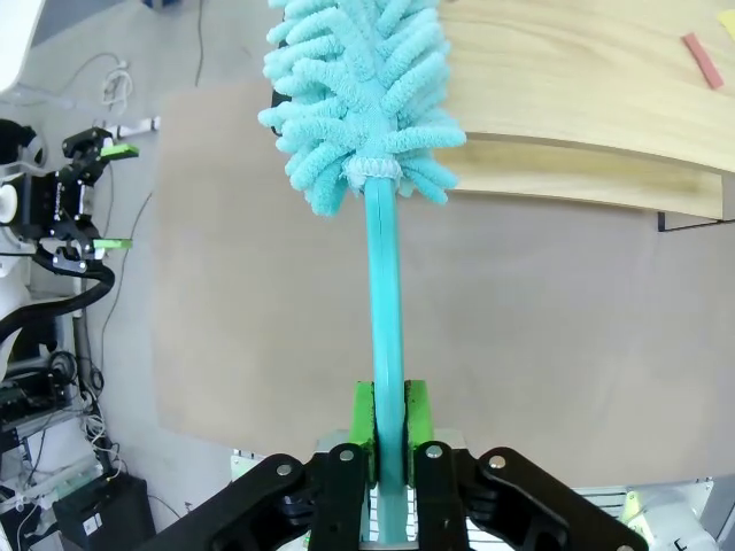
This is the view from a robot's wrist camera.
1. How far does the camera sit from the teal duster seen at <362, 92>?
12 cm
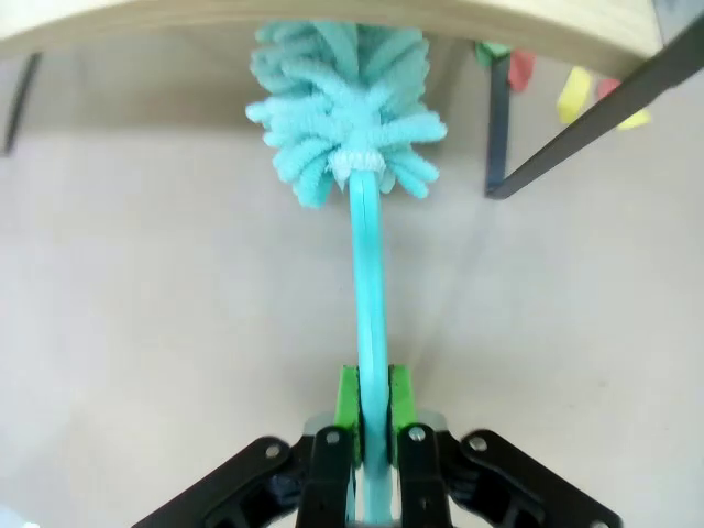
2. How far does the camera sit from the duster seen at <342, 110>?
12 cm
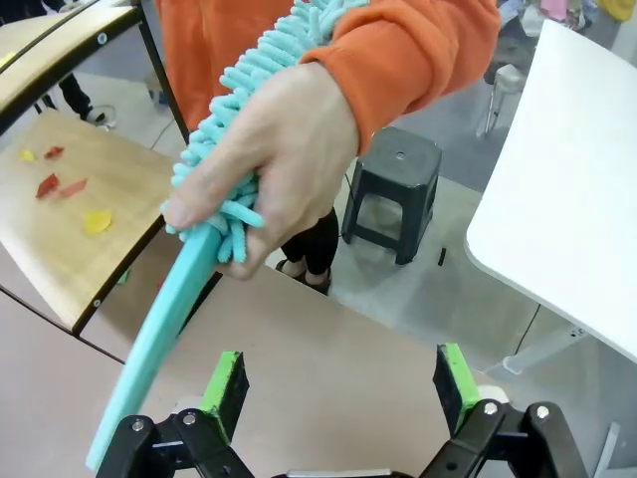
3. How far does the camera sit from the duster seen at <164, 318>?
16 cm
